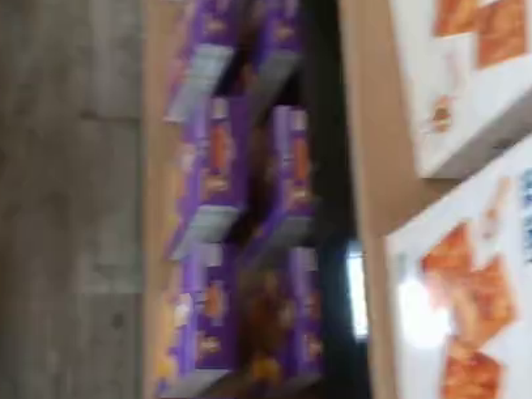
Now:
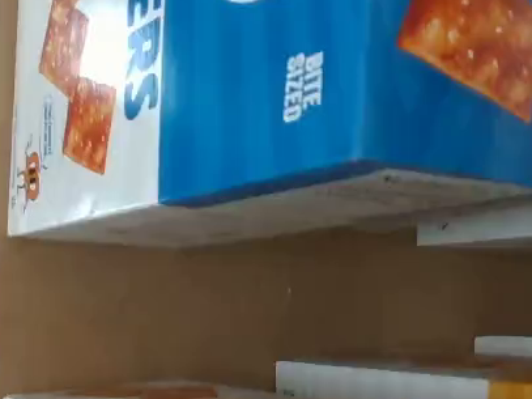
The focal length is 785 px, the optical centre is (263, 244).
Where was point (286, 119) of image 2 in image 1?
out of view
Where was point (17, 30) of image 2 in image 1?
[401, 357]
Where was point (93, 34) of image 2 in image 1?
[515, 381]
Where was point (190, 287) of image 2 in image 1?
out of view
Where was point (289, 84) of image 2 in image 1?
out of view
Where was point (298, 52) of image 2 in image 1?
out of view
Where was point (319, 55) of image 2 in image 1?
out of view
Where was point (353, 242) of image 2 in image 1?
out of view
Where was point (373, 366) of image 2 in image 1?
out of view
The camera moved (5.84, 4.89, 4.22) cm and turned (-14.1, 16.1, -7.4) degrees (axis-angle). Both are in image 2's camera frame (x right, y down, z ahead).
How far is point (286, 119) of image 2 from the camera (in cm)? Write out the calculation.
In image 1: out of view, so can't triangulate
Depth by eye ≈ 16.0 cm
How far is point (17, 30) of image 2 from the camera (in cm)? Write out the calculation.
In image 1: (401, 357)
Lens distortion: small
With the camera's turn undone = (401, 357) rotated by (14.1, -16.1, 7.4) degrees = (175, 164)
Parallax in x = 175 − 17 = 158 px
Pixels from centre = 175 − 263 = -88 px
Depth = (focal length × move right − pixels from centre × move ahead) / parallax = (785 × 5.84 − (-88) × 4.22) / 158 = (4584.4 − (-371.36)) / 158 = 4955.76 / 158 = 31.4 cm
